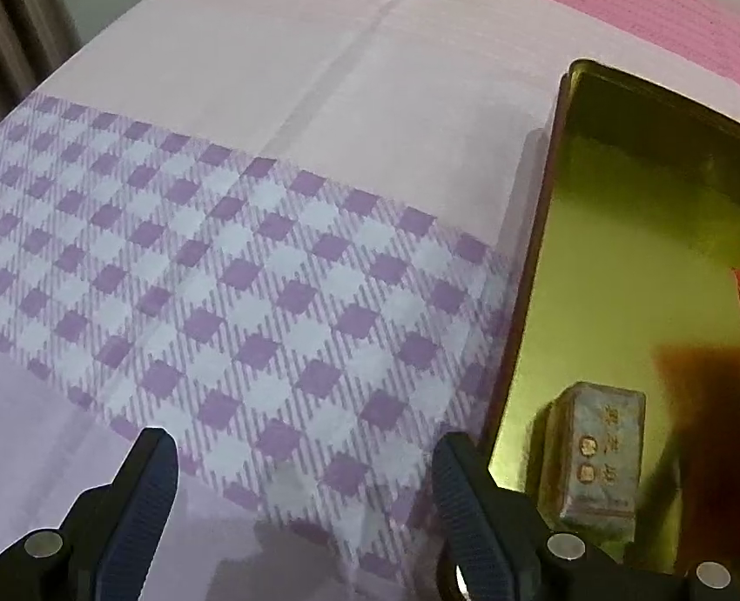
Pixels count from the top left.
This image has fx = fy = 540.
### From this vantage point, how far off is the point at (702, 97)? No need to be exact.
about 293 millimetres

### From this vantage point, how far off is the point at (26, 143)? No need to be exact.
about 244 millimetres

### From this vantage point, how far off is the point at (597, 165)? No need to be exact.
about 246 millimetres

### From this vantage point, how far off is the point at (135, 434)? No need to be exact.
about 173 millimetres

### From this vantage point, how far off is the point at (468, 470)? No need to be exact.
about 98 millimetres

